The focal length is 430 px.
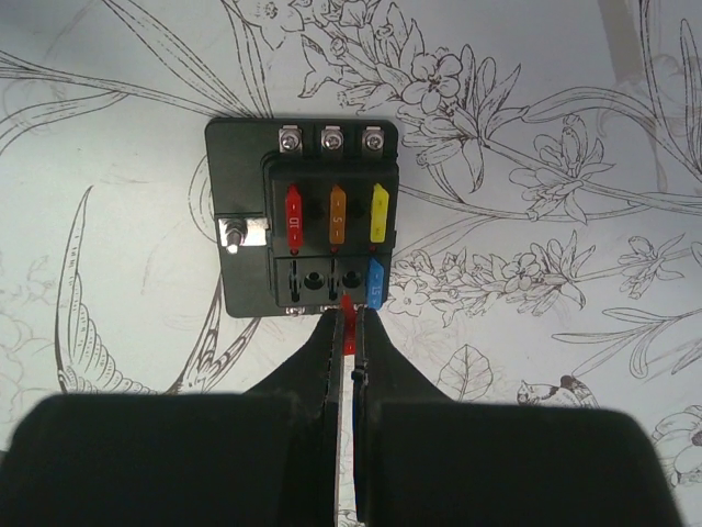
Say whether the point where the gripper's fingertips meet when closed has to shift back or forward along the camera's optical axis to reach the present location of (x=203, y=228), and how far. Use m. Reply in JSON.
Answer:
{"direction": "forward", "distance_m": 0.026}

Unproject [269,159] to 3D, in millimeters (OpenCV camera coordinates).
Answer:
(-31, -39, 157)

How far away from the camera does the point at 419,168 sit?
17.5cm

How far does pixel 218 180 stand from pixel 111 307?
0.259 ft

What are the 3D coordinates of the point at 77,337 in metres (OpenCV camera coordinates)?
(-0.124, 0.032, 0.191)

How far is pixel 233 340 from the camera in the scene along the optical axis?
205 mm

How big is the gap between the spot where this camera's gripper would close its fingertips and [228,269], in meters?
0.06

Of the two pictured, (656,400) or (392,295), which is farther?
(656,400)

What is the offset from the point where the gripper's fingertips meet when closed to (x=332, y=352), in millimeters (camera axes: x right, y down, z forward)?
(1, 2, -49)

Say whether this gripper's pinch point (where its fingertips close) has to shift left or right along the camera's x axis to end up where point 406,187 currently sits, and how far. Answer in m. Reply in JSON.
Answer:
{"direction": "right", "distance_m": 0.027}

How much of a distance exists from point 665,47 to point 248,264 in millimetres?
185

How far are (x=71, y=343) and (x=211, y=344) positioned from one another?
61 millimetres

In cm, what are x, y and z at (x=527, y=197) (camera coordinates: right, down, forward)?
(7.6, -3.0, 18.9)

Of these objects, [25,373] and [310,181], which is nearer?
[310,181]

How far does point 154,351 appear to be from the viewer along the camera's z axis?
201mm

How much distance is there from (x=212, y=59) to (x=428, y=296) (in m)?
0.14

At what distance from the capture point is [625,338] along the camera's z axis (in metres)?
0.24

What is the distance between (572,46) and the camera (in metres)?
0.16

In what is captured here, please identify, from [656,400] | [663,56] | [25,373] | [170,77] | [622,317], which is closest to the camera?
[170,77]

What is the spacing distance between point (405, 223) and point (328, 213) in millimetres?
44

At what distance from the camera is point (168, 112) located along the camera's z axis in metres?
0.15

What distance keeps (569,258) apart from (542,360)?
0.216 feet

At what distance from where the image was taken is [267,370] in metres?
0.22

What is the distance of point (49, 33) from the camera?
135mm

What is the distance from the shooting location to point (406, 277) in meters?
0.20

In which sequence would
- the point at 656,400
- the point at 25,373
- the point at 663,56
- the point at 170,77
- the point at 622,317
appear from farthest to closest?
the point at 656,400
the point at 622,317
the point at 25,373
the point at 663,56
the point at 170,77

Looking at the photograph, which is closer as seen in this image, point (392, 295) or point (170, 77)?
point (170, 77)
